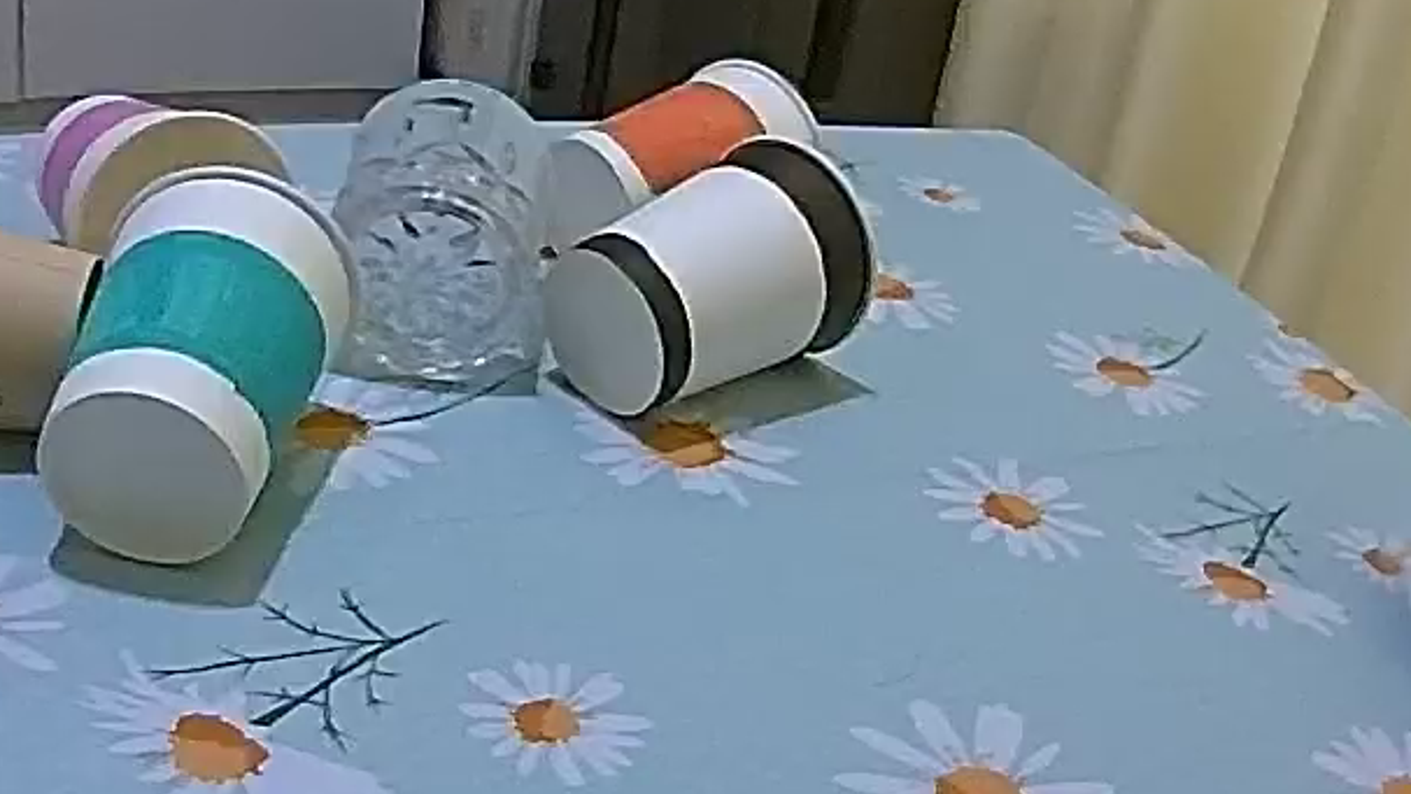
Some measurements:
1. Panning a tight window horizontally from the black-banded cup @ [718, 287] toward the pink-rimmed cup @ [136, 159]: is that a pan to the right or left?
left
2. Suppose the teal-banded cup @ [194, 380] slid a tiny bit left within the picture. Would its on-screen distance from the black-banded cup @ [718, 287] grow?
yes
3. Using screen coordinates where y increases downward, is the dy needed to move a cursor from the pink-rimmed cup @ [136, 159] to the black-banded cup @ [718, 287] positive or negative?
positive
